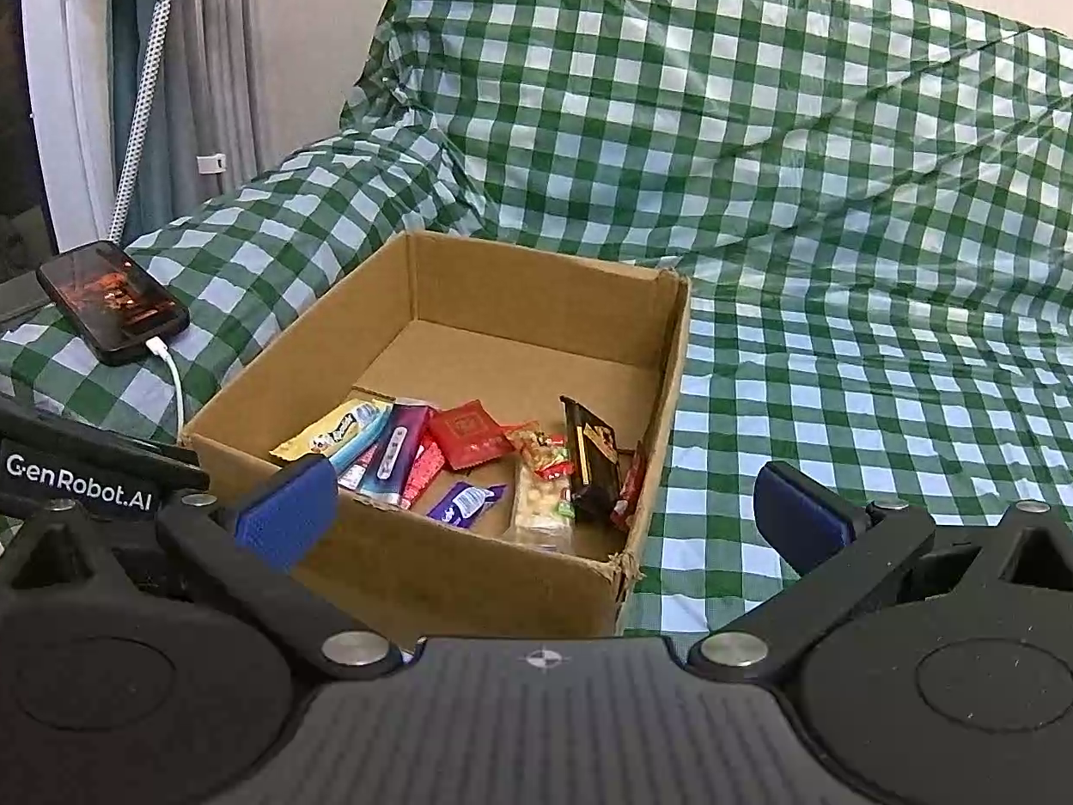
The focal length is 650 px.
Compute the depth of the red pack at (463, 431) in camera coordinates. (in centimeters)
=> 49.2 centimeters
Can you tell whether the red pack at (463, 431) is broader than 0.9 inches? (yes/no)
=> yes
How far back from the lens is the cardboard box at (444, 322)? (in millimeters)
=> 649 millimeters
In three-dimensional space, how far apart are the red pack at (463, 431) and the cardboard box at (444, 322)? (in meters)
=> 0.181 meters
